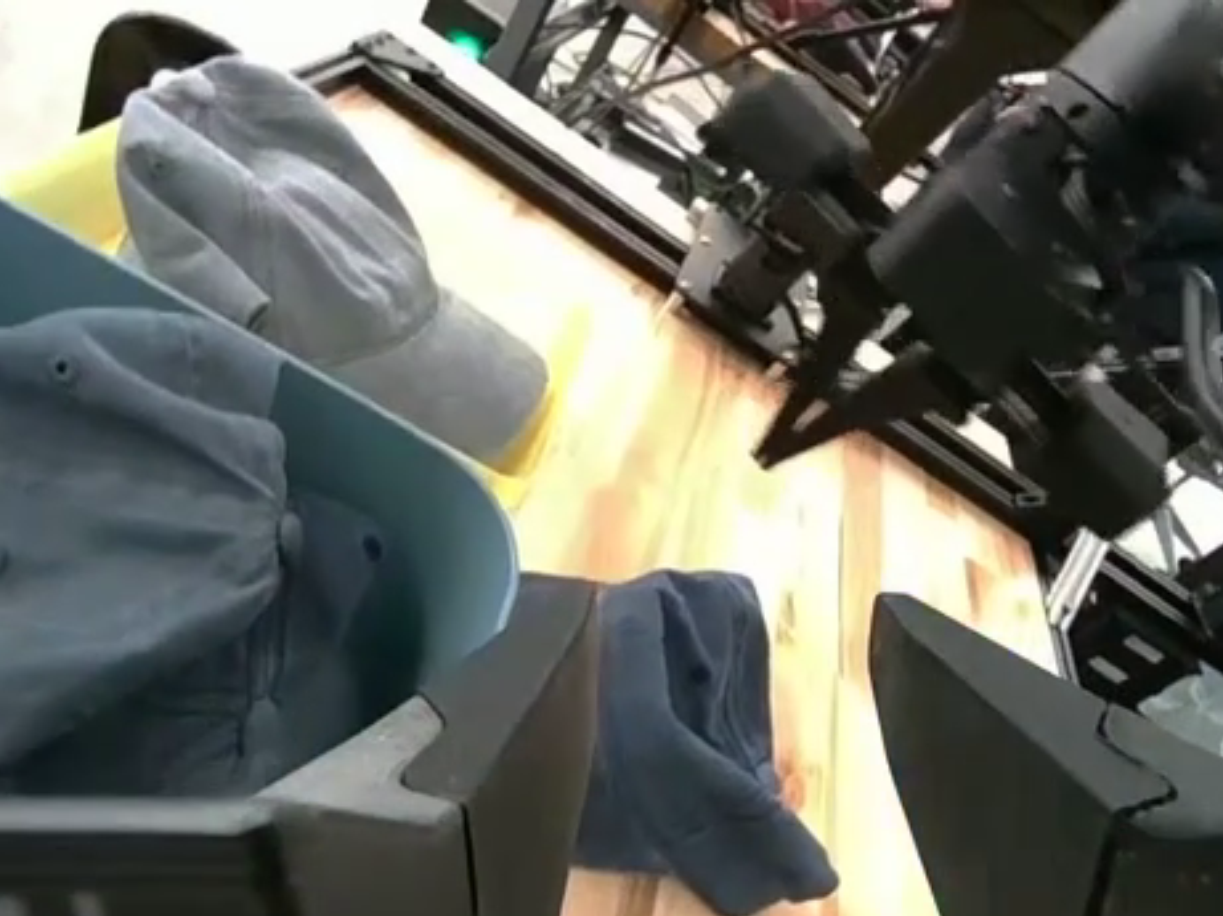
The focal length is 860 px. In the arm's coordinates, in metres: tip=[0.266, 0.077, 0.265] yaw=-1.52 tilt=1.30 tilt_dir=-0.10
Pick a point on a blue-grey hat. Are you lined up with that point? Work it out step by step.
Blue-grey hat: pixel (62, 534)
Going straight down, the gripper lands: below the image
Offset right in the image ≈ -0.115 m
Offset up in the image ≈ 0.087 m
Image right, in the arm's axes = (cos(yaw), sin(yaw)) = (cos(-1.52), sin(-1.52)) = (0.051, -0.999)
Image up, in the arm's axes = (-sin(yaw), cos(yaw)) = (0.999, 0.051)
Move = offset right × image right + offset up × image up = -0.115 × (0.051, -0.999) + 0.087 × (0.999, 0.051) = (0.081, 0.119) m
New position = tip + move = (0.266, 0.077) + (0.081, 0.119) = (0.347, 0.196) m
Distance to move = √(0.081² + 0.119²) = 0.144 m
Lined up (within 0.02 m)? 0.144 ≥ 0.02, so no
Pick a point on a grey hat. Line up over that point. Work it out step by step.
Grey hat: pixel (274, 213)
Going straight down, the gripper lands: below the image
Offset right in the image ≈ -0.137 m
Offset up in the image ≈ 0.295 m
Image right, in the arm's axes = (cos(yaw), sin(yaw)) = (cos(-1.52), sin(-1.52)) = (0.051, -0.999)
Image up, in the arm's axes = (-sin(yaw), cos(yaw)) = (0.999, 0.051)
Move = offset right × image right + offset up × image up = -0.137 × (0.051, -0.999) + 0.295 × (0.999, 0.051) = (0.288, 0.152) m
New position = tip + move = (0.266, 0.077) + (0.288, 0.152) = (0.554, 0.229) m
Distance to move = √(0.288² + 0.152²) = 0.326 m
Lined up already (within 0.02 m)? 0.326 ≥ 0.02, so no
